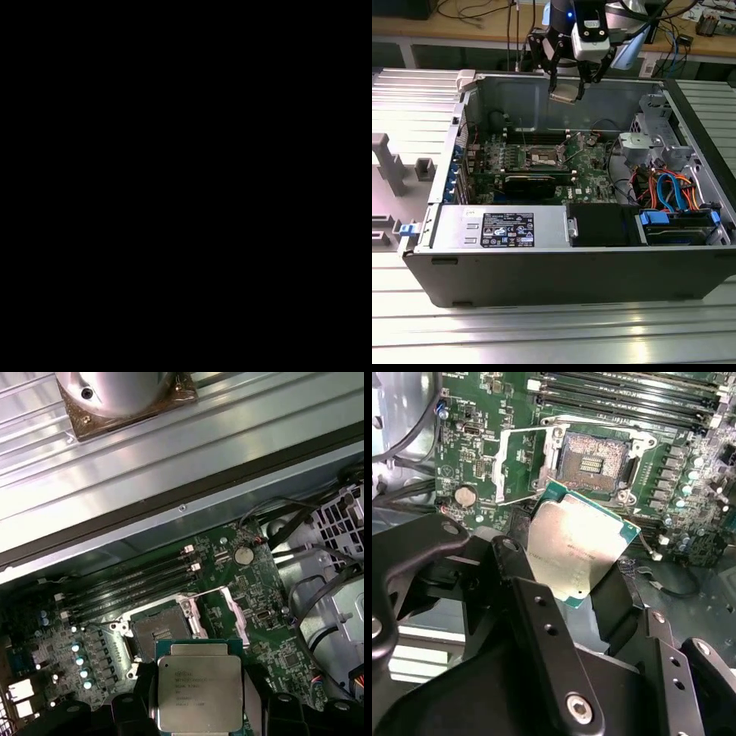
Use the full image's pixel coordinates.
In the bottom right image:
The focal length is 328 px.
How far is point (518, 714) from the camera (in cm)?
6.4
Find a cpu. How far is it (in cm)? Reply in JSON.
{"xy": [581, 554], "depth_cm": 14.6}
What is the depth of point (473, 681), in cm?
6.6
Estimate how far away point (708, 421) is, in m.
0.261
